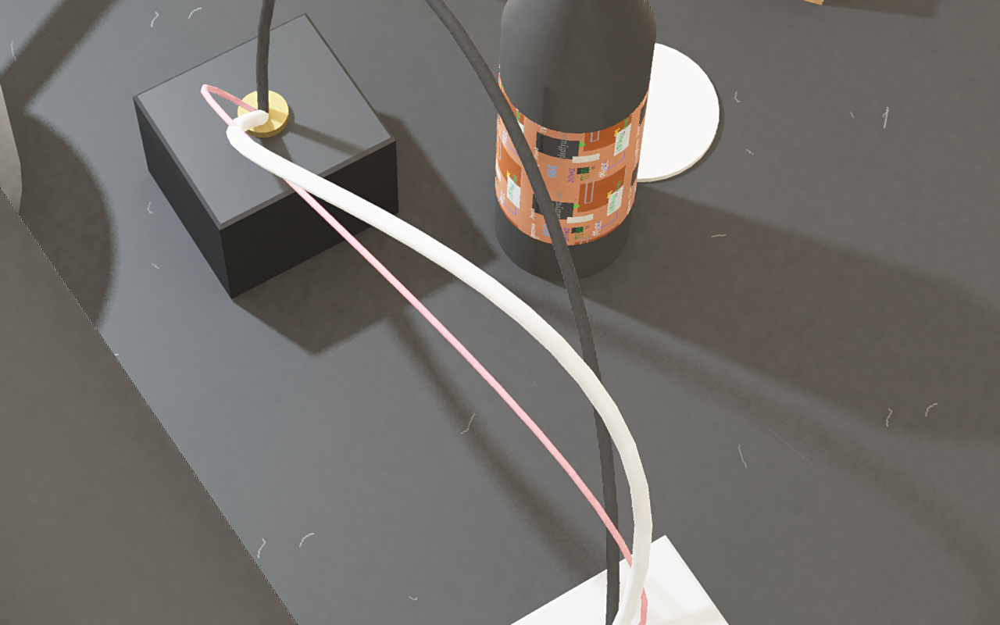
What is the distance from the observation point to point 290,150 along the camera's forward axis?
4.049 feet

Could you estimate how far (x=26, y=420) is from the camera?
61.9 cm

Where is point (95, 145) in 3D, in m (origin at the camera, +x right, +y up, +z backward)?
(-0.228, 0.094, -1.325)

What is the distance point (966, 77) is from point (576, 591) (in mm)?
417

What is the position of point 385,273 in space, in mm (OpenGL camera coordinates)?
(-53, 18, -1086)

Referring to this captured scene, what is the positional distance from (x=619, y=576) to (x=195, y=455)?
252 mm

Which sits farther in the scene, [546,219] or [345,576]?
[345,576]

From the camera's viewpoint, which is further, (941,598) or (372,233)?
(372,233)

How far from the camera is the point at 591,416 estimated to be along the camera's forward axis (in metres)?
1.251

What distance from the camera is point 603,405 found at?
3.235ft

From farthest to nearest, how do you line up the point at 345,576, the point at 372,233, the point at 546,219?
the point at 372,233 → the point at 345,576 → the point at 546,219

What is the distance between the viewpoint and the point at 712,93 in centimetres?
134.5

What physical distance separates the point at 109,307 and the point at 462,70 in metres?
0.247

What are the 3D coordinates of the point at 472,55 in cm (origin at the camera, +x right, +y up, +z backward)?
(-1.2, 11.5, -105.0)

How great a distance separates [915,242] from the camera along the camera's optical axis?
1306mm

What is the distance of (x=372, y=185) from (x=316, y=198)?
0.037m

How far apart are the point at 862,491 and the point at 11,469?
0.697m

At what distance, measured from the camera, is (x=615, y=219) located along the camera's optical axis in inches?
49.21

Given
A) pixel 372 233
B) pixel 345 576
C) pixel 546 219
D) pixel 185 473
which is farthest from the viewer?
pixel 372 233

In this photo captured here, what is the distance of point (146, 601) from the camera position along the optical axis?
2.037 feet

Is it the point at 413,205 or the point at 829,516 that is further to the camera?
the point at 413,205

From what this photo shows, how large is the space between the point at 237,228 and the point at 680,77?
0.288 m

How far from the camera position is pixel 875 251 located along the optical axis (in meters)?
1.303
